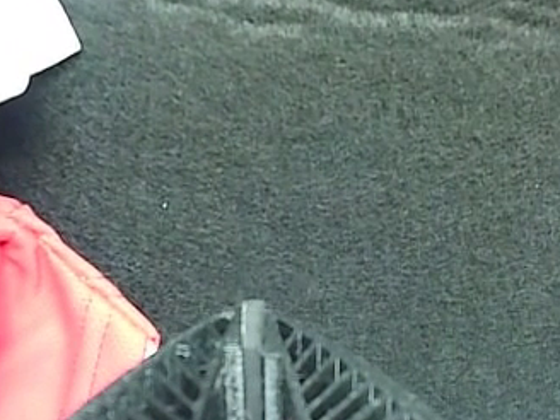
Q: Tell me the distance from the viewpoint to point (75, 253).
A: Approximately 18.7 centimetres.
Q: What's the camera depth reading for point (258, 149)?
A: Approximately 18.1 centimetres.
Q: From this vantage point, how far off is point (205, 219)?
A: 18.5 centimetres, roughly.
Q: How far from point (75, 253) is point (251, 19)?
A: Somewhere around 6.9 centimetres.
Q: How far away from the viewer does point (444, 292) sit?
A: That's 18.8 centimetres.
